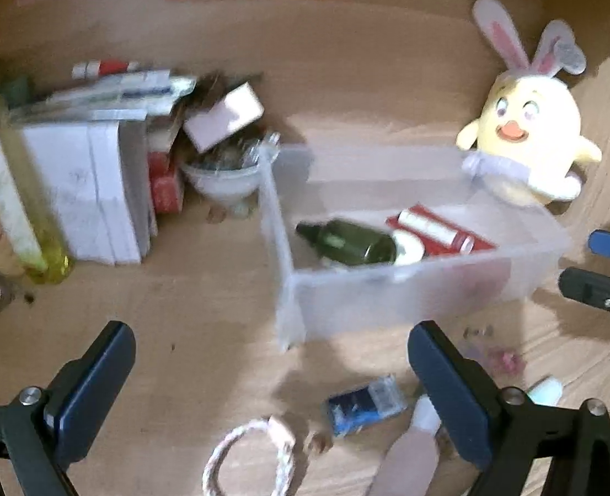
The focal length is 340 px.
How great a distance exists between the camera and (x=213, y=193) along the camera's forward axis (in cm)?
32.7

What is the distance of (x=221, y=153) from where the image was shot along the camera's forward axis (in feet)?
1.012

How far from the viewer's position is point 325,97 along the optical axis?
0.379 meters

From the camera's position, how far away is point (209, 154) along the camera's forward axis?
310 millimetres

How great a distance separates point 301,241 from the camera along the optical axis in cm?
32.0

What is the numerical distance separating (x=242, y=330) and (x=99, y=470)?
146 mm

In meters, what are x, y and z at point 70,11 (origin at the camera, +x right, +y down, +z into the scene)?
(-0.245, -0.252, 0.229)

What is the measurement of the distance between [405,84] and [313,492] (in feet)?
1.427

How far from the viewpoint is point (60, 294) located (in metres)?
0.240

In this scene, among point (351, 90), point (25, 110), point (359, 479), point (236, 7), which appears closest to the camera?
point (359, 479)

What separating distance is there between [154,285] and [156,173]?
0.337 ft

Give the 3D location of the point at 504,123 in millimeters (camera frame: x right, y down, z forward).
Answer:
(253, -149, 349)

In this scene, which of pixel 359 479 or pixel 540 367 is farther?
pixel 540 367

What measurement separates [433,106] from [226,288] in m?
0.362

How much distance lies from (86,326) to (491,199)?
0.419 metres

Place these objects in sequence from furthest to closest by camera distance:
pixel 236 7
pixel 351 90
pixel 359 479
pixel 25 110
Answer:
pixel 351 90 → pixel 236 7 → pixel 25 110 → pixel 359 479

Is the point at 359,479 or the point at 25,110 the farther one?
the point at 25,110

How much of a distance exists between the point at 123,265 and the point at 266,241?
135mm

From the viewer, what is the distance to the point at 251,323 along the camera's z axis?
0.247 meters

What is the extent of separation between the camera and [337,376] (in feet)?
0.721

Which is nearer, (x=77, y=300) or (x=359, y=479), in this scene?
(x=359, y=479)

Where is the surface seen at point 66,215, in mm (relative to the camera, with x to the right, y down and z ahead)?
(-202, -25, 235)

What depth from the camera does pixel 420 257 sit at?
273 millimetres
